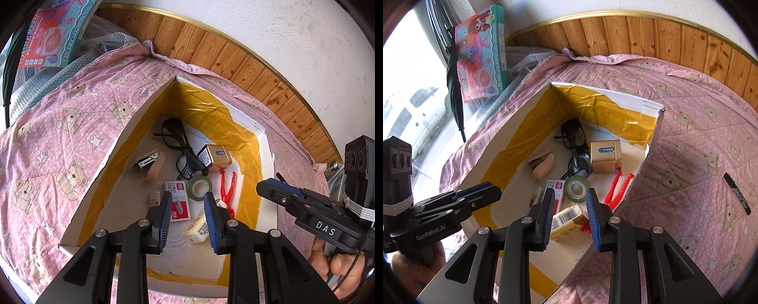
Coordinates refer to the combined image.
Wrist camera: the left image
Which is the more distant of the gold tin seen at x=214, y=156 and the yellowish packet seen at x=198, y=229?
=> Seen from the camera, of the gold tin seen at x=214, y=156 and the yellowish packet seen at x=198, y=229 the further one is the gold tin.
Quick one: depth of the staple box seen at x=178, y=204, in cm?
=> The distance between the camera and the staple box seen at x=178, y=204 comes out to 22.7 centimetres.
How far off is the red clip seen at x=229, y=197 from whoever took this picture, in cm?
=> Looking through the camera, the red clip seen at x=229, y=197 is about 26.8 centimetres away.
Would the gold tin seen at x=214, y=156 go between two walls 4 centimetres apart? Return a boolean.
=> false
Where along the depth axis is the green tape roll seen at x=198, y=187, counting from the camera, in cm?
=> The depth at the green tape roll seen at x=198, y=187 is 25.3 centimetres.
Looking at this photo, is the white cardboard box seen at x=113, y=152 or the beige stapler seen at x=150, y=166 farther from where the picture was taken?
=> From the camera's viewpoint, the farther of the white cardboard box seen at x=113, y=152 and the beige stapler seen at x=150, y=166 is the beige stapler.
